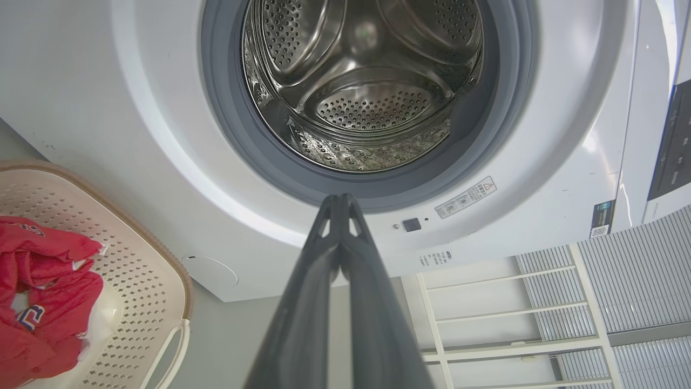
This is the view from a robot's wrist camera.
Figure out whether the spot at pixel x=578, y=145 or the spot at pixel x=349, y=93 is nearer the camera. The spot at pixel x=578, y=145 is the nearer one.
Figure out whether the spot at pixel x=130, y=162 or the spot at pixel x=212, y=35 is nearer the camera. The spot at pixel x=212, y=35 is the nearer one.
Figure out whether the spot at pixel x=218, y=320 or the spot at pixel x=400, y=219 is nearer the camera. The spot at pixel x=400, y=219 is the nearer one.
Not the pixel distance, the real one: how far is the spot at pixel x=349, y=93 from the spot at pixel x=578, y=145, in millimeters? About 501 mm.
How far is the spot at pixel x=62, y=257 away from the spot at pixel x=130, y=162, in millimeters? ~139 mm
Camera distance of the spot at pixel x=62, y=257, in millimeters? Its depth is about 308 mm.
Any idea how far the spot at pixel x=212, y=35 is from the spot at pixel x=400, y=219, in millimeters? Looks like 320 mm.
